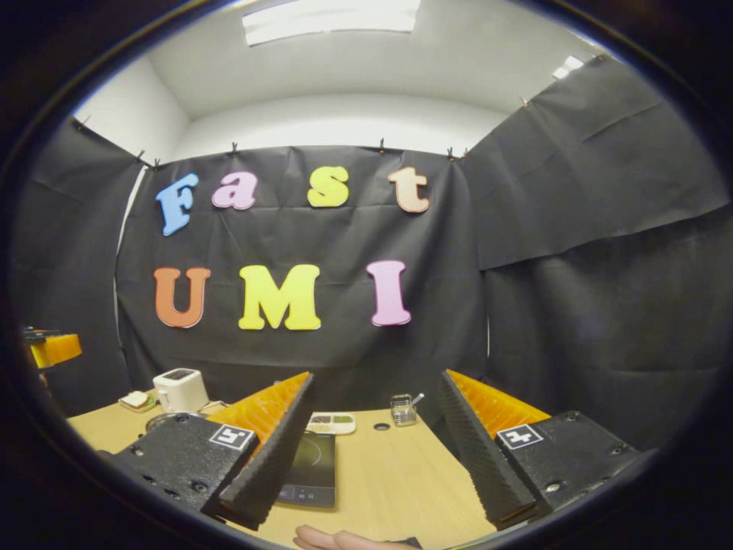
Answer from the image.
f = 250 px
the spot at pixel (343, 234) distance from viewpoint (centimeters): 113
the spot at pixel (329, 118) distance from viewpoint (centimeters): 137
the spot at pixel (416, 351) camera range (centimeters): 99
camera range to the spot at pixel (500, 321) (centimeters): 91
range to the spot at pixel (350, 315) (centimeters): 102
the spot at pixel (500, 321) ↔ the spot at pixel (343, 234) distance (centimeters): 83
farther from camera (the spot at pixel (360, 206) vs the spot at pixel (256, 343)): spot at pixel (360, 206)
